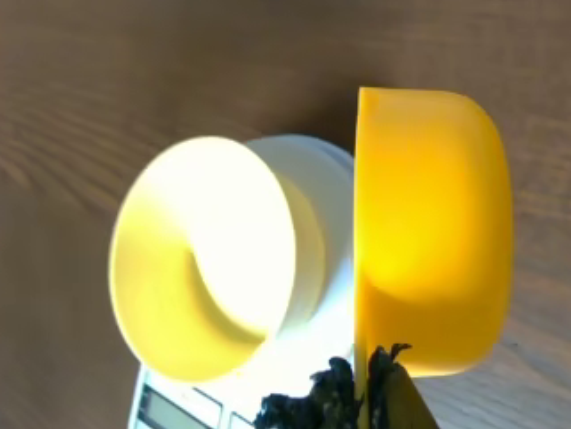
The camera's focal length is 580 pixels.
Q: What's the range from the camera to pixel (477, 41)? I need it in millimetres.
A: Looks like 302 millimetres.
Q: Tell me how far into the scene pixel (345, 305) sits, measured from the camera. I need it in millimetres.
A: I'd say 285 millimetres.
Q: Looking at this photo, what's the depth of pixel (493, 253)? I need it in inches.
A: 4.1 inches or so.
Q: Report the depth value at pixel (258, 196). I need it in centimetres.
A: I'd estimate 30.8 centimetres.
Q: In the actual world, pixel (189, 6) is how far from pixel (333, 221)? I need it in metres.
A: I'd say 0.235 metres.
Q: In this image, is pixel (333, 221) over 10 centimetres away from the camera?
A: Yes
